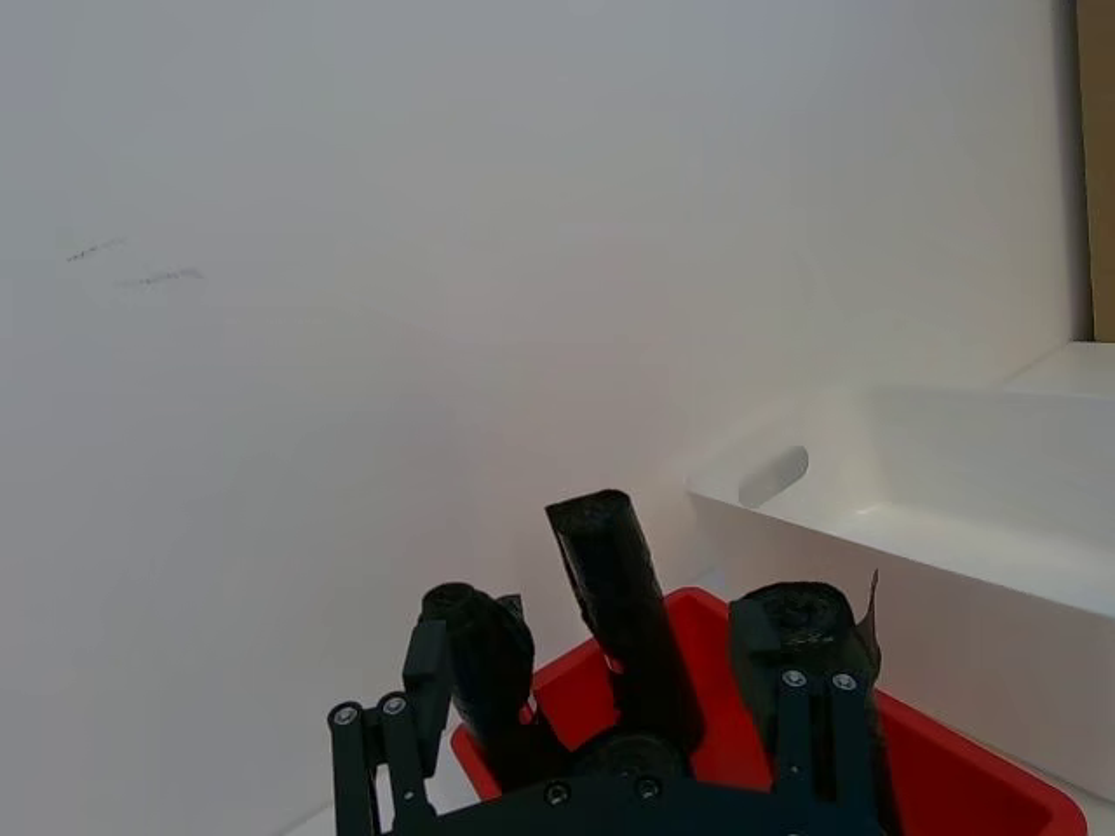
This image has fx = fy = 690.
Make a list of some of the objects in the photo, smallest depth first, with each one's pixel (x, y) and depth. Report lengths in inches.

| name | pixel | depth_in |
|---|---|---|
| red plastic bin | [945, 784] | 11.6 |
| white storage box | [986, 519] | 19.9 |

